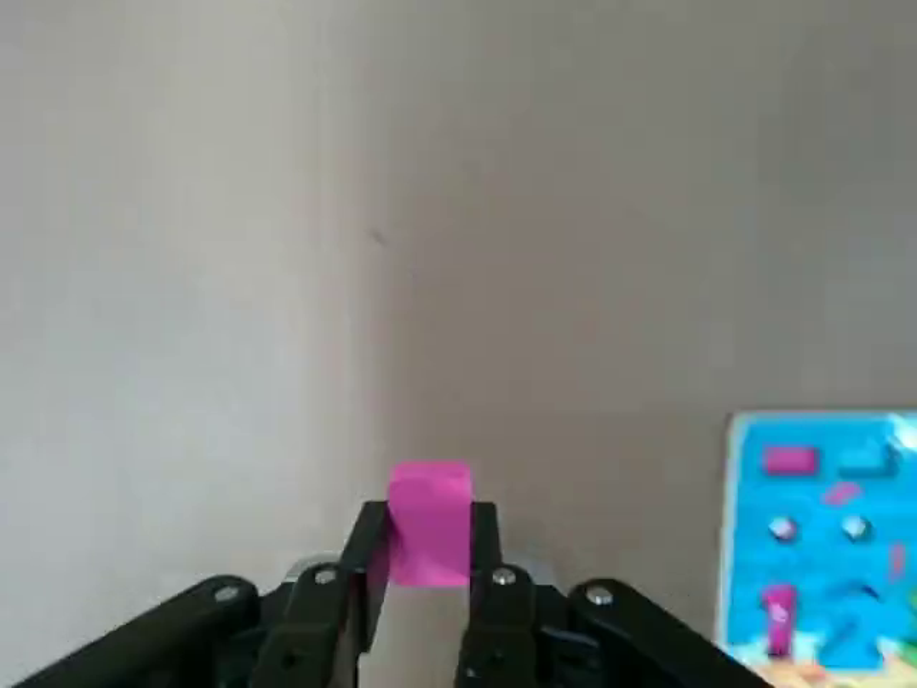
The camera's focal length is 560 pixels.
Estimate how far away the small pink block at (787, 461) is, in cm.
25.8
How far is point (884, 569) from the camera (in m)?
0.260
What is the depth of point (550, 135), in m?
0.232
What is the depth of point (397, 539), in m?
0.152
